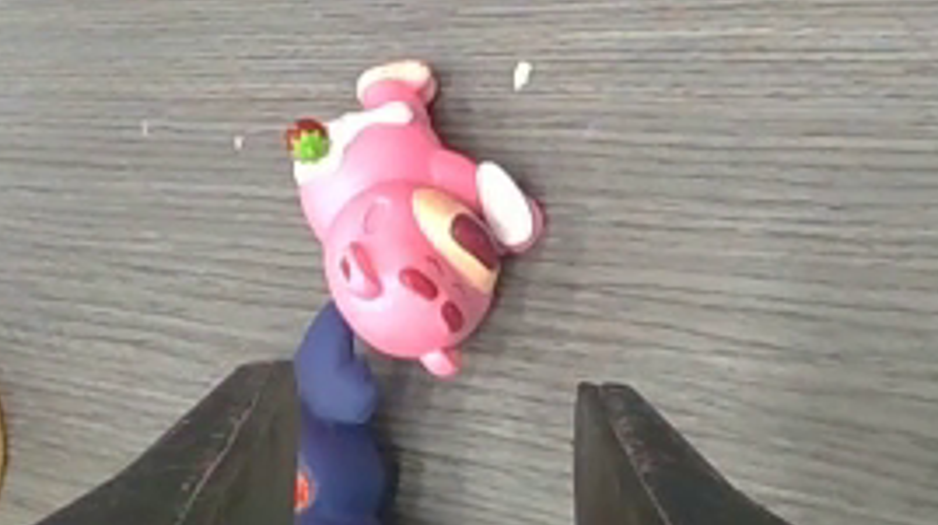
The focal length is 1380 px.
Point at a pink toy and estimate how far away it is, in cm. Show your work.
Location: (414, 218)
Opposite edges: (331, 123), (483, 316)
Size in the image = √((483 − 331)² + (316 − 123)²) = 246 px
True size ≈ 4.9 cm
Distance = focal length × true size ÷ size in the image = 1380 × 4.9 ÷ 246 = 27.5 cm
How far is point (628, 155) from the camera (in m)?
0.266
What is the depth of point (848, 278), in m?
0.236
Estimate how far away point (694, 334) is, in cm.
25.2
